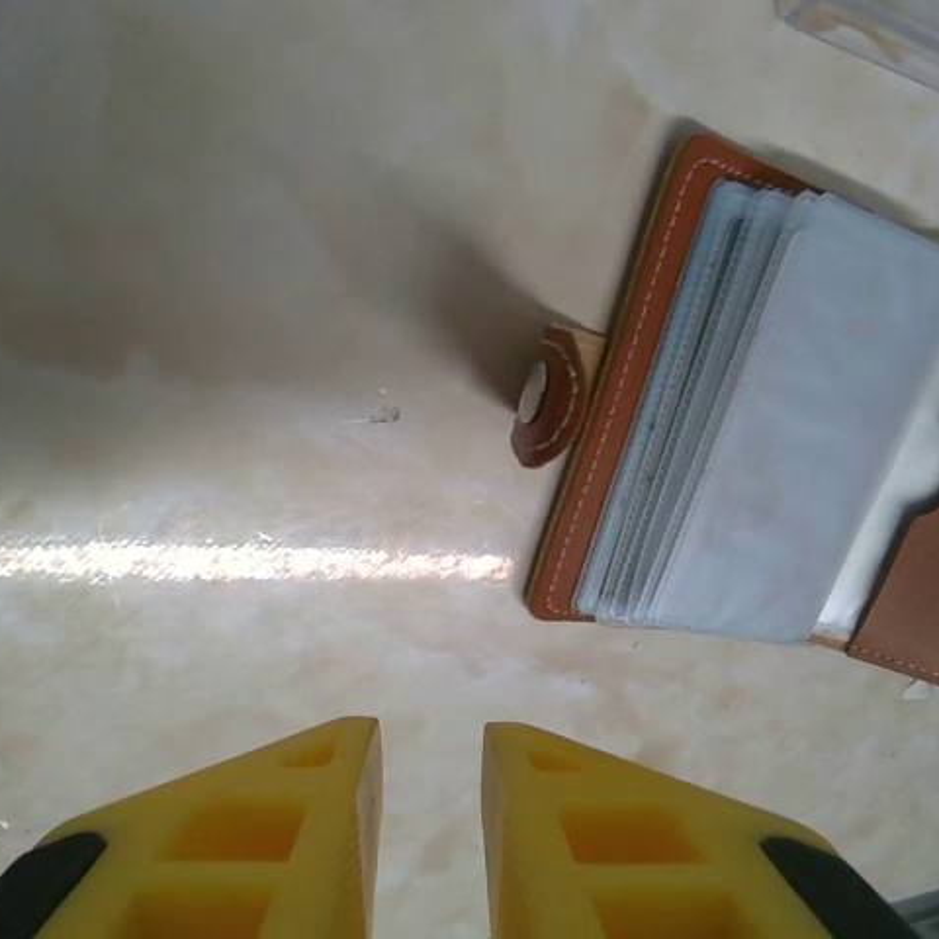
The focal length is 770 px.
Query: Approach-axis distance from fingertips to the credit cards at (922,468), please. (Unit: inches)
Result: 4.1 in.
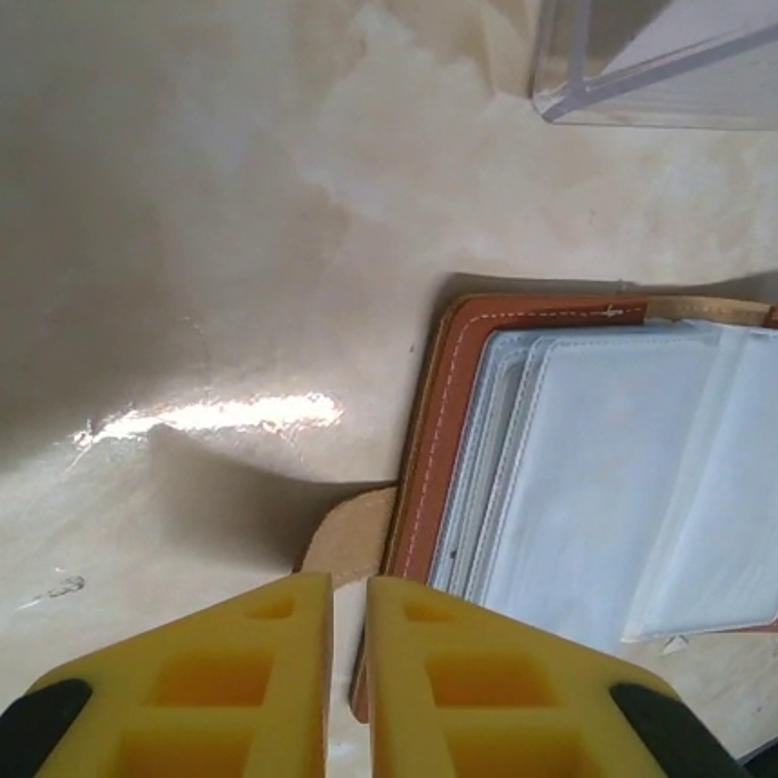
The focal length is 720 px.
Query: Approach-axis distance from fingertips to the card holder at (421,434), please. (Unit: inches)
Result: 1.9 in.
